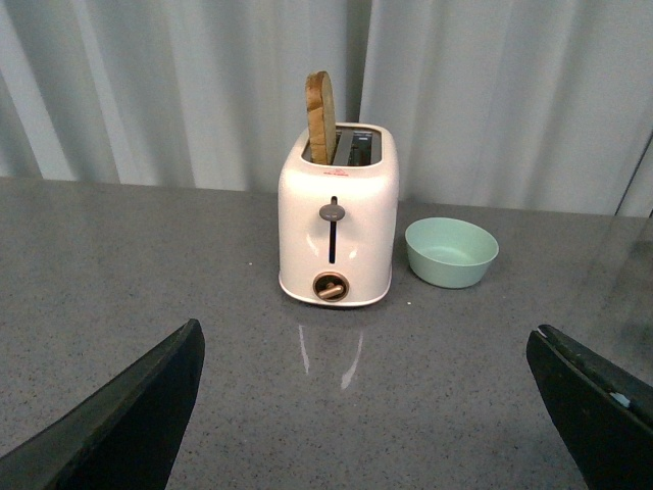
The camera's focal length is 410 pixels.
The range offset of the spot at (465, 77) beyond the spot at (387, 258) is 18.0 centimeters.
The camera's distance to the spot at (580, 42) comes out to 58.1 centimeters.
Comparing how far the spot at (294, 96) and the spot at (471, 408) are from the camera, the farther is the spot at (294, 96).
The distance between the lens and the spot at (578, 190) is 70.3 centimeters.
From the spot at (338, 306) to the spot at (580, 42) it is 51.7 centimeters.
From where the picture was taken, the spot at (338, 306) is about 48.4 centimeters away.
